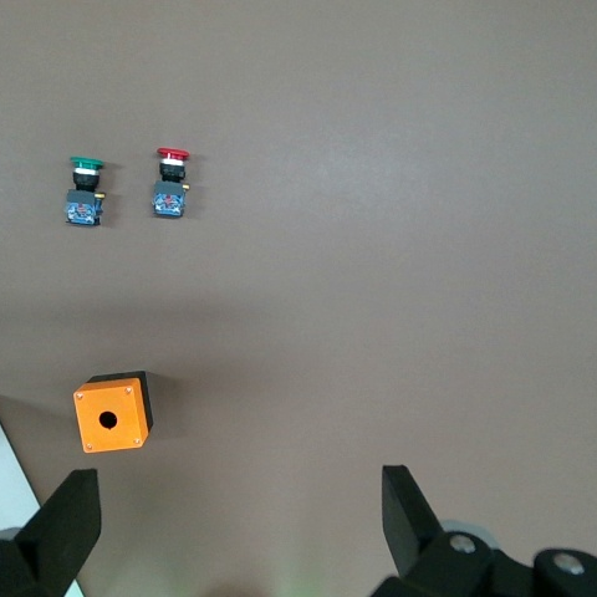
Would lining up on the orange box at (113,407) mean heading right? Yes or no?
no
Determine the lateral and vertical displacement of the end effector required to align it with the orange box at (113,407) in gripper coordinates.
You'd move 17.4 centimetres to the left and 11.3 centimetres down.
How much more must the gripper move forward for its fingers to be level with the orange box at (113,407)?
39.6 centimetres in the pointing direction.
